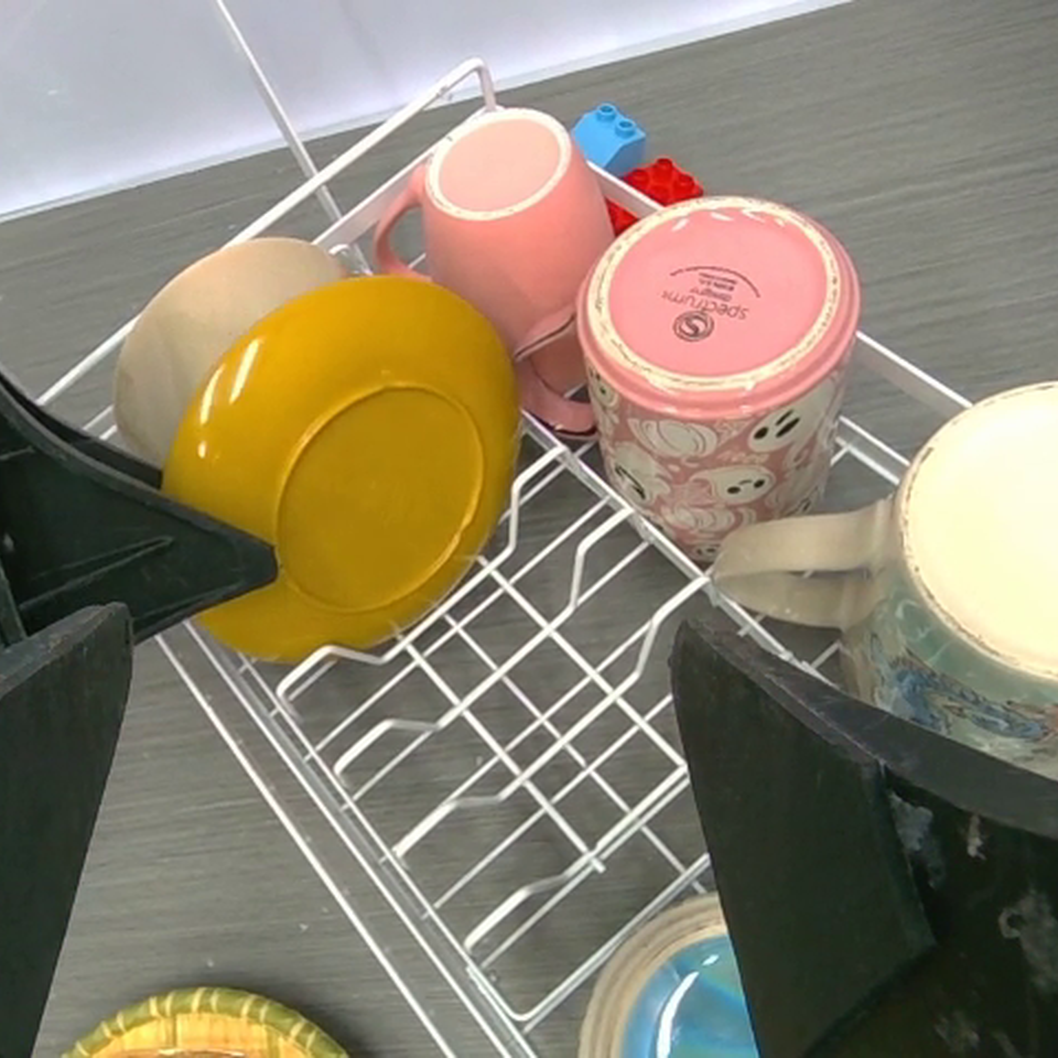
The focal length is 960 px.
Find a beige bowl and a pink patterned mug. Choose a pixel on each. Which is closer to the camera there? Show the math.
Beige bowl: pixel (247, 276), depth ≈ 33.9 cm
Pink patterned mug: pixel (721, 292), depth ≈ 29.9 cm
Compare the depths: 29.9 < 33.9
Closer: pink patterned mug
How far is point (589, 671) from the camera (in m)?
0.39
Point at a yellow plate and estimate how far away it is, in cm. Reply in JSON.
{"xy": [347, 441], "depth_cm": 32.0}
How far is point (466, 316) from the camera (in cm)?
33.3
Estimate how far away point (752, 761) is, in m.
0.12
